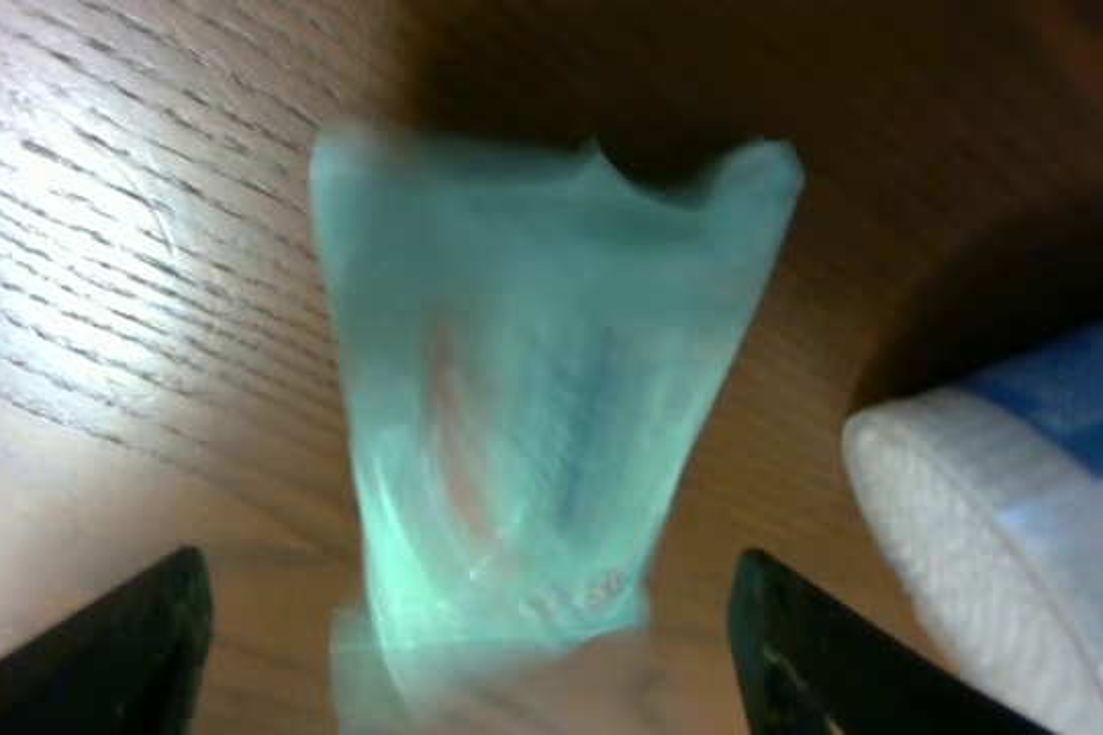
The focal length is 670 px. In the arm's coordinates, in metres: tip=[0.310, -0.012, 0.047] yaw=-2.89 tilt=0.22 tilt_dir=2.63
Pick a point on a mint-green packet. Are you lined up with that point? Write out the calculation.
Mint-green packet: at (544, 288)
Going straight down, the gripper lands at: (421, 377)
Error right in the image: about 0.024 m
Error up in the image: about 0.022 m
Image right, in the arm's axes = (cos(yaw), sin(yaw)) = (cos(-2.89), sin(-2.89)) = (-0.969, -0.249)
Image up, in the arm's axes = (-sin(yaw), cos(yaw)) = (0.249, -0.969)
Move = error right * image right + error up * image up = 0.024 * (-0.969, -0.249) + 0.022 * (0.249, -0.969) = (-0.018, -0.027) m
Goal = tip + move = (0.310, -0.012) + (-0.018, -0.027) = (0.292, -0.039) m
Distance to move = sqrt((-0.018)^2 + (-0.027)^2) = 0.032 m
Lined up (within 0.02 m)? 0.032 >= 0.02, so no
